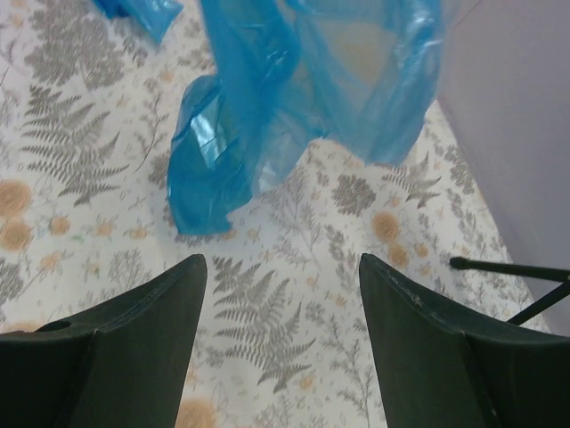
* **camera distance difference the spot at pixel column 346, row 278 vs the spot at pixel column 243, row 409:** 7.3cm.
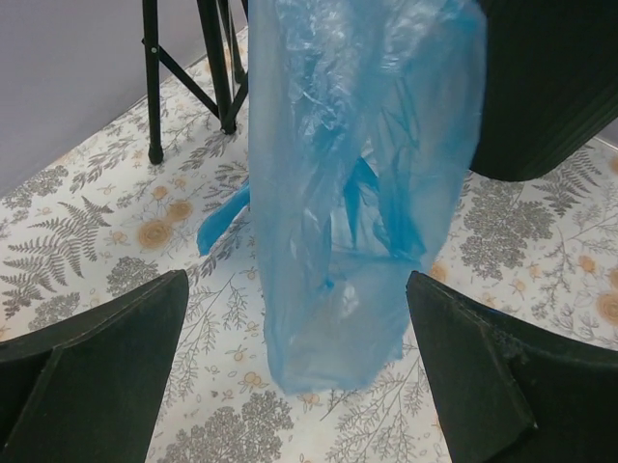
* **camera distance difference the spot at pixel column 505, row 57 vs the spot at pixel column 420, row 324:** 24.0cm.
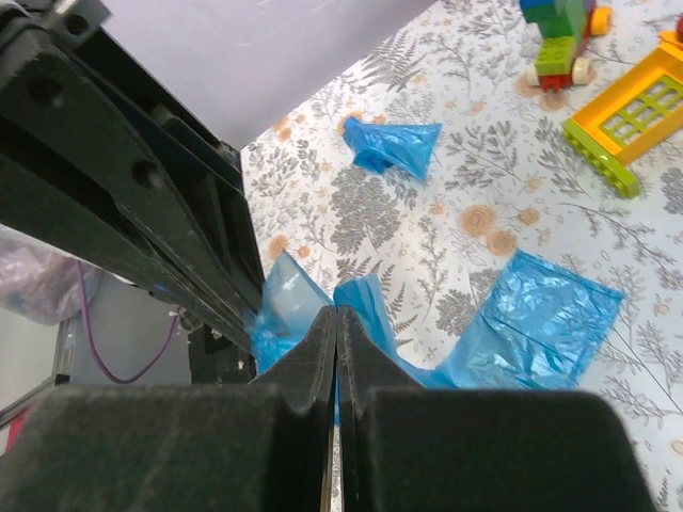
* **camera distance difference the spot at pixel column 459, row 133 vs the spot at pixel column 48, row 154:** 40.0cm.
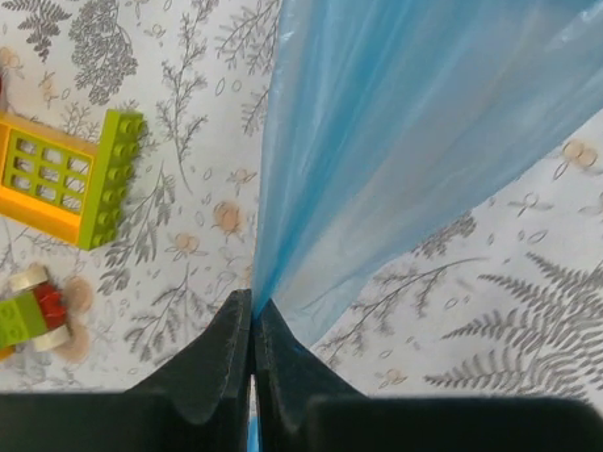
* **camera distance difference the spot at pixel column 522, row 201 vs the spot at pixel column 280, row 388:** 21.2cm.
